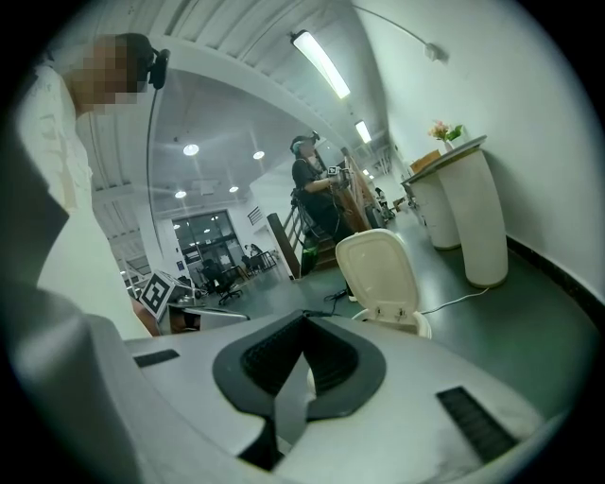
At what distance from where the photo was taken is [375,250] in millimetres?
316

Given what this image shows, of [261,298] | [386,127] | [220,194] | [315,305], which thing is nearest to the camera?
[315,305]

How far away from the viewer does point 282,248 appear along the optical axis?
8.746 ft

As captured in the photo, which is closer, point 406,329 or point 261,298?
point 406,329

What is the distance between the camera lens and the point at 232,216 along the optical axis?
7.153 metres

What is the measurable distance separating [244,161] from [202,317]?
6631 mm

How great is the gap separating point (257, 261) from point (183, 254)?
12.787 feet

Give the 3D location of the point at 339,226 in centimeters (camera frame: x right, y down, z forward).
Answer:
(29.4, -11.7, 110.0)

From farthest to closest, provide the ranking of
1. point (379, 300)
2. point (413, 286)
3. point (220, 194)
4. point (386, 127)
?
point (220, 194) > point (386, 127) > point (379, 300) > point (413, 286)

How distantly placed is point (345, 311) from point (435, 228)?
3.831 ft

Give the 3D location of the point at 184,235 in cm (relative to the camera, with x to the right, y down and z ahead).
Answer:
(-600.1, -27.5, 605.6)

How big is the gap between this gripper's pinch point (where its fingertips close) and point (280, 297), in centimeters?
237.5

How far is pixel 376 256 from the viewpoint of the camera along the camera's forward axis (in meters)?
0.320

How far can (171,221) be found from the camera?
5.641 m

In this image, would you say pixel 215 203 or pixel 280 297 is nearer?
pixel 280 297

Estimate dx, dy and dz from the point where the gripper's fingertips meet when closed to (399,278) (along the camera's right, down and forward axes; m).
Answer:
(0.236, 0.035, 0.188)

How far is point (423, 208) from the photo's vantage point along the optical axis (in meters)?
1.162

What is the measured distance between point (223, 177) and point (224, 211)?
2.249 metres

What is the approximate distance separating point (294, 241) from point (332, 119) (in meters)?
2.800

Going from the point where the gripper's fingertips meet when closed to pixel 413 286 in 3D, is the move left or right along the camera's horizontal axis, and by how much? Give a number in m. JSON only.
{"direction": "right", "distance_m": 0.264}

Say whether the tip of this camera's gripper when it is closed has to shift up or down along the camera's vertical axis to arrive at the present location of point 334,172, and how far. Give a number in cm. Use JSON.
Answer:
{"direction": "up", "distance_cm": 58.6}

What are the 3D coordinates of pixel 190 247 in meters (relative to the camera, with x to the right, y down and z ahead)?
(-5.662, 0.301, 6.118)

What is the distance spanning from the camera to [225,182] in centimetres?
602.7

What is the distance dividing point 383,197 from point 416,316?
6.519 meters

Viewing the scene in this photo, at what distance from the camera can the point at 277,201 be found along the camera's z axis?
10.201ft

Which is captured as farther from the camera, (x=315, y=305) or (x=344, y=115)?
(x=344, y=115)

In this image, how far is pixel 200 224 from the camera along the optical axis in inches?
260.89
